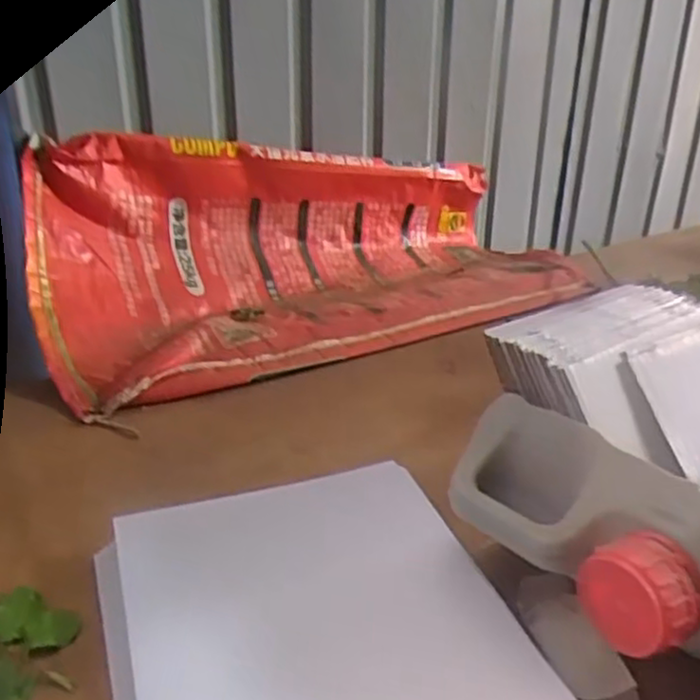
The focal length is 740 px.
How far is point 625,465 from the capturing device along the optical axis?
0.402 metres

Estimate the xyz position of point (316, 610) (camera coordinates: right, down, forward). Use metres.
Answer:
(-0.019, 0.145, 0.414)

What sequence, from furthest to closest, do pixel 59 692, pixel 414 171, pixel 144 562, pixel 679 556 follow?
pixel 414 171
pixel 144 562
pixel 59 692
pixel 679 556

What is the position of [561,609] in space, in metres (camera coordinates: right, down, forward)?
(0.133, 0.163, 0.468)

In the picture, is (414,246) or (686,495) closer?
(686,495)

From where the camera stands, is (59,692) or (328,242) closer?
(59,692)

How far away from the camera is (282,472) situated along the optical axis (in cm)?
61.2

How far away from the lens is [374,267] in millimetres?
1105

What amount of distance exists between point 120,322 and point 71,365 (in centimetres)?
10.2

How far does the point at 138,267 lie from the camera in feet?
2.926

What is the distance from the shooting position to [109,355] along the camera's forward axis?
0.787m

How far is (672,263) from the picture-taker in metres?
1.127

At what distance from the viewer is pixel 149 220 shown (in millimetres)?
925

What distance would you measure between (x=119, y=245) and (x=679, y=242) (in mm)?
839

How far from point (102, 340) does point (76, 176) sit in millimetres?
200

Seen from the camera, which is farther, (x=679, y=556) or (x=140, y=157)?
(x=140, y=157)

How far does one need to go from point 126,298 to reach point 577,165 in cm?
100.4

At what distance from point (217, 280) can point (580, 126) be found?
0.862 m

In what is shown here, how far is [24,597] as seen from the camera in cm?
46.4

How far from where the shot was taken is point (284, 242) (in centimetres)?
103.5

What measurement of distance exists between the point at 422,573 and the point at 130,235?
0.618 metres

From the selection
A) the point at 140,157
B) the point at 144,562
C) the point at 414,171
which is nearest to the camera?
the point at 144,562

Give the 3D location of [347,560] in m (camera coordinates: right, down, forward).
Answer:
(-0.001, 0.127, 0.450)
